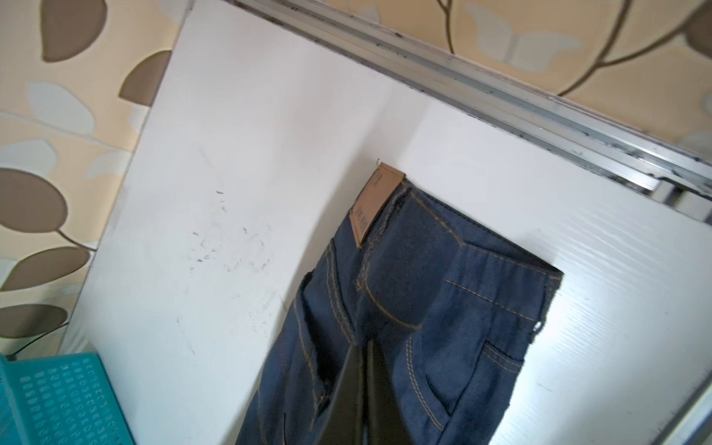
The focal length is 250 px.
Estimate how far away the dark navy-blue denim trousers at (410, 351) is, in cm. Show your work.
Actual span ≈ 23.2 cm
Edges: (293, 299), (510, 396)
Span in the image = sqrt((510 - 293)^2 + (396 - 299)^2) = 238 px
Distance = focal length * actual span / span in the image = 250 * 23.2 / 238 = 24.4 cm
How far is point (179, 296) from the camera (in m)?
0.371
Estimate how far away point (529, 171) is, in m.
0.231
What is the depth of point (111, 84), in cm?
37.9
